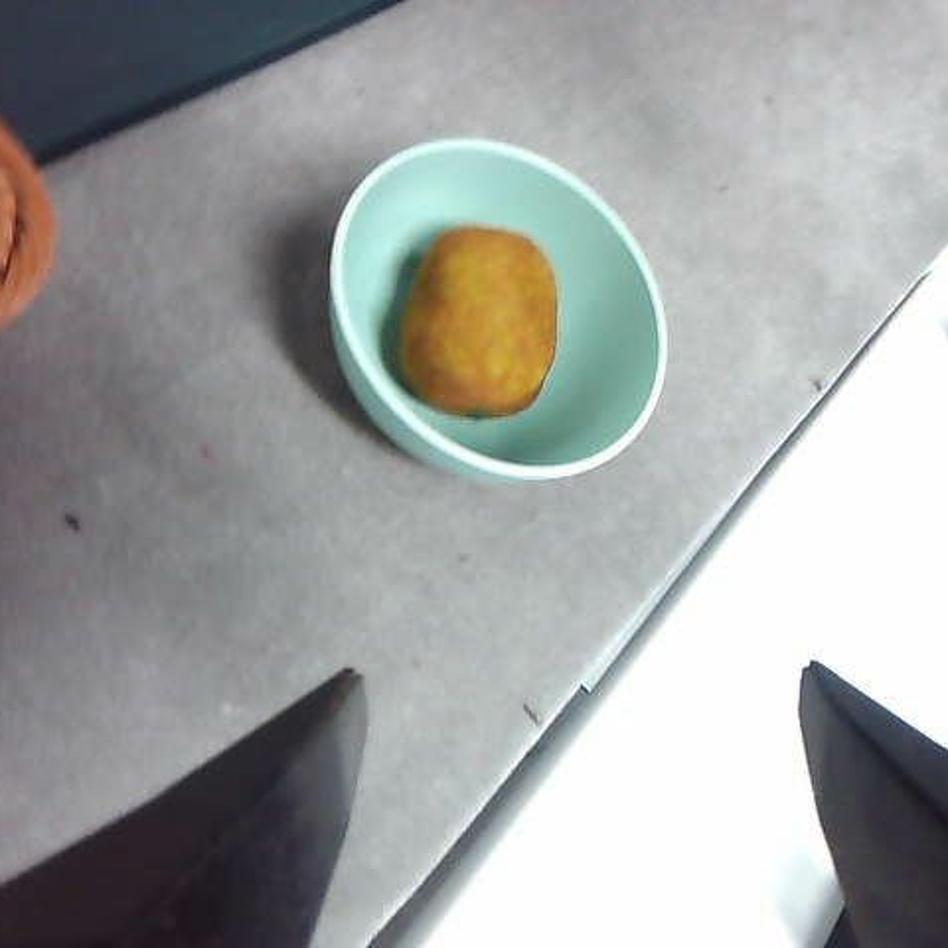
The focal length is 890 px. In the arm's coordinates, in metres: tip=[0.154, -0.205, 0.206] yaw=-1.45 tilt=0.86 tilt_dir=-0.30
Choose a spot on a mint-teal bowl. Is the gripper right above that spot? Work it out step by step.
Mint-teal bowl: at (601, 386)
Spot straight below the gripper: (328, 787)
Offset right in the image ≈ 0.077 m
Offset up in the image ≈ 0.142 m
Image right, in the arm's axes = (cos(yaw), sin(yaw)) = (cos(-1.45), sin(-1.45)) = (0.121, -0.993)
Image up, in the arm's axes = (-sin(yaw), cos(yaw)) = (0.993, 0.121)
Move = offset right * image right + offset up * image up = 0.077 * (0.121, -0.993) + 0.142 * (0.993, 0.121) = (0.150, -0.059) m
Goal = tip + move = (0.154, -0.205) + (0.150, -0.059) = (0.304, -0.264) m
Length of the move = sqrt(0.150^2 + (-0.059)^2) = 0.161 m
Lined up (within 0.02 m)? 0.161 >= 0.02, so no
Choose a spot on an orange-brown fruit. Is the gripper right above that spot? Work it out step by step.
Orange-brown fruit: at (476, 318)
Spot straight below the gripper: (328, 787)
Offset right in the image ≈ 0.023 m
Offset up in the image ≈ 0.146 m
Image right, in the arm's axes = (cos(yaw), sin(yaw)) = (cos(-1.45), sin(-1.45)) = (0.121, -0.993)
Image up, in the arm's axes = (-sin(yaw), cos(yaw)) = (0.993, 0.121)
Move = offset right * image right + offset up * image up = 0.023 * (0.121, -0.993) + 0.146 * (0.993, 0.121) = (0.148, -0.005) m
Goal = tip + move = (0.154, -0.205) + (0.148, -0.005) = (0.302, -0.210) m
Length of the move = sqrt(0.148^2 + (-0.005)^2) = 0.148 m
Lined up (within 0.02 m)? 0.148 >= 0.02, so no
